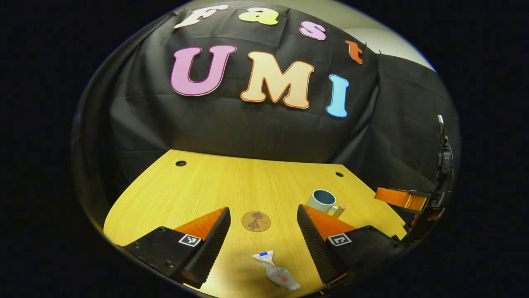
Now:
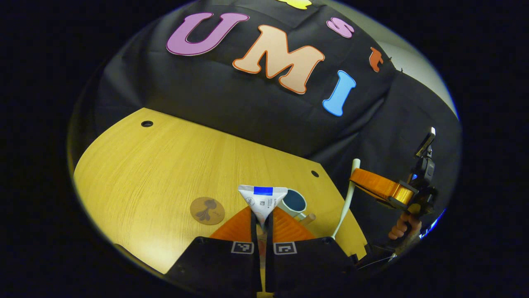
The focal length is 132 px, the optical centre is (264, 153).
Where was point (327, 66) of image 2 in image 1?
[318, 75]
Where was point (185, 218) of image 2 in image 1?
[239, 230]
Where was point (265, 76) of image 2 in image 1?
[272, 101]
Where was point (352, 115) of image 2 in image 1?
[356, 112]
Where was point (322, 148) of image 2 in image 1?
[339, 150]
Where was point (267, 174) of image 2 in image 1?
[296, 184]
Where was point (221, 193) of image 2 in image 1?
[263, 206]
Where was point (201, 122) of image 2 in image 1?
[229, 152]
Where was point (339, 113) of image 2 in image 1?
[344, 114]
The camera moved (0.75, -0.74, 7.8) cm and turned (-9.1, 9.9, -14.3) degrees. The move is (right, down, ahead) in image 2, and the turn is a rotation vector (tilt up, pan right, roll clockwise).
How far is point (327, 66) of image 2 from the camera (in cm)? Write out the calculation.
In image 1: (318, 75)
Lens distortion: too large to triangulate
Depth by eye ≈ 43.9 cm
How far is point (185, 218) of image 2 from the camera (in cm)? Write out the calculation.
In image 1: (239, 230)
Lens distortion: too large to triangulate
Depth by eye ≈ 21.1 cm
